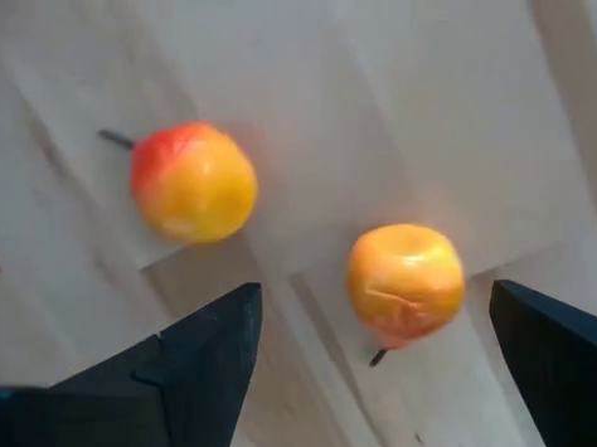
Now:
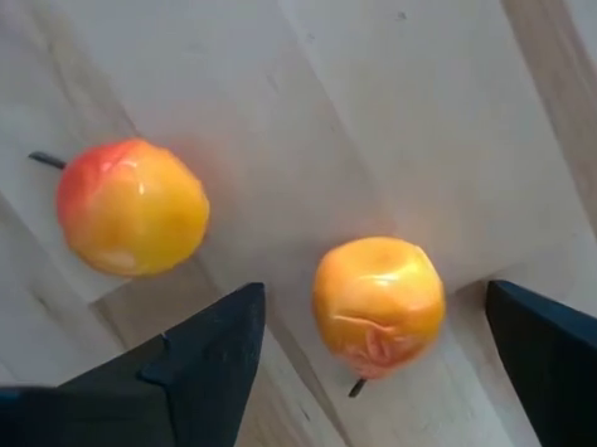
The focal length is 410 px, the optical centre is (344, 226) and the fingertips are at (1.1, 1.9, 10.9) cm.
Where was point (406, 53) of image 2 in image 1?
[443, 55]
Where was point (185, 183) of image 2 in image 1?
[242, 164]
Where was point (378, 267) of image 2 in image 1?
[407, 250]
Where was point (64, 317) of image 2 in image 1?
[119, 280]
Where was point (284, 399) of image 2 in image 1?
[309, 368]
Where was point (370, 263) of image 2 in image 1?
[400, 247]
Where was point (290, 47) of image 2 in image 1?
[340, 46]
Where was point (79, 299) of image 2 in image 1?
[133, 264]
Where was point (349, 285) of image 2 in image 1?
[381, 264]
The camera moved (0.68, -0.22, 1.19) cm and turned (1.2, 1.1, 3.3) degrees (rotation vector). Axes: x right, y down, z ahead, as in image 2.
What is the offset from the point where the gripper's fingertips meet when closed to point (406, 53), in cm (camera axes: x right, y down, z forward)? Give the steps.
In image 1: (443, 55)
Lens distortion: small
Corrected for the turn = (443, 55) rotated by (-1.2, -1.1, -3.3) degrees = (424, 61)
Shift in x = 424 - 406 = 18 px
Pixels from centre = 424 - 344 = 80 px
Depth = (focal length * move right - pixels from centre * move ahead) / shift = (410 * 0.68 - 80 * 1.19) / 18 = (278.8 - 95.2) / 18 = 183.6 / 18 = 10.2 cm
Right of the camera = (x - centre x) * depth / focal length = (406 - 344) * 10.2 / 410 = 1.5 cm
Down from the camera = (y - centre y) * depth / focal length = (53 - 226) * 10.2 / 410 = -4.3 cm
From the fingertips = (right, down, depth) - fingertips = (1.5, -4.3, 10.2) - (1.1, 1.9, 10.9) = (0.4, -6.2, -0.7) cm
Between the fingers? no
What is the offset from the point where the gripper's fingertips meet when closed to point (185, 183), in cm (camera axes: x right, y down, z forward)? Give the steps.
In image 1: (242, 164)
Lens distortion: small
Corrected for the turn = (242, 164) rotated by (-1.2, -1.1, -3.3) degrees = (231, 179)
Shift in x = 231 - 185 = 46 px
Pixels from centre = 231 - 344 = -113 px
Depth = (focal length * move right - pixels from centre * move ahead) / shift = (410 * 0.68 - (-113) * 1.19) / 46 = (278.8 - (-134.47)) / 46 = 413.27 / 46 = 9.0 cm
Right of the camera = (x - centre x) * depth / focal length = (185 - 344) * 9.0 / 410 = -3.5 cm
Down from the camera = (y - centre y) * depth / focal length = (183 - 226) * 9.0 / 410 = -0.9 cm
From the fingertips = (right, down, depth) - fingertips = (-3.5, -0.9, 9.0) - (1.1, 1.9, 10.9) = (-4.6, -2.8, -1.9) cm
Between the fingers? no
